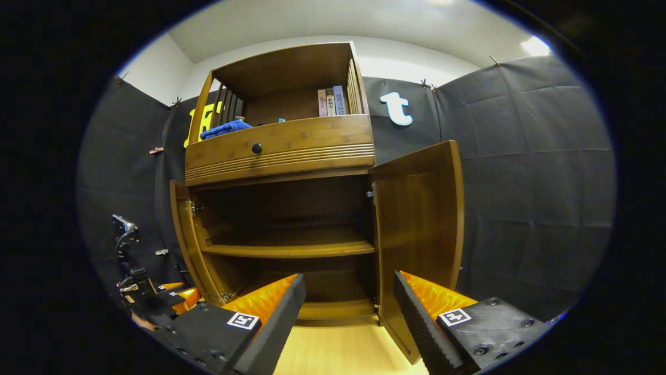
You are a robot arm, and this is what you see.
<question>Does the spot at pixel (236, 287) or the blue cloth located at (224, 129) sit farther from the camera? Tell me briefly.</question>
<answer>The spot at pixel (236, 287), I'd say.</answer>
<question>Tell me the distance from the camera to the wooden shelf located at (290, 249). Tell me briefly.</question>
<answer>Maybe 49 cm.</answer>
<question>Which is farther away in this picture, the brown wooden shoe cabinet located at (281, 154) or the spot at pixel (365, 76)? Tell me briefly.</question>
<answer>The spot at pixel (365, 76) sits farther back.</answer>
<question>Distance of the spot at pixel (385, 305) relative to the blue cloth located at (224, 129)? Tell me briefly.</question>
<answer>approx 75 cm</answer>
<question>Which is further off, the black knob located at (256, 148) or the spot at pixel (289, 196)? Tell me briefly.</question>
<answer>The farther one is the spot at pixel (289, 196).</answer>
<question>Identify the one closer to the camera: the spot at pixel (226, 241) or the spot at pixel (385, 305). Tell me briefly.</question>
<answer>The spot at pixel (385, 305) is closer to the camera.</answer>
<question>Is the spot at pixel (299, 136) in excess of 22 cm from the lens?</question>
<answer>Yes.</answer>
<question>Using depth, how far is the brown wooden shoe cabinet located at (281, 154) from the wooden shelf located at (290, 249)? Tell me briefly.</question>
<answer>My estimate is 30 cm.</answer>
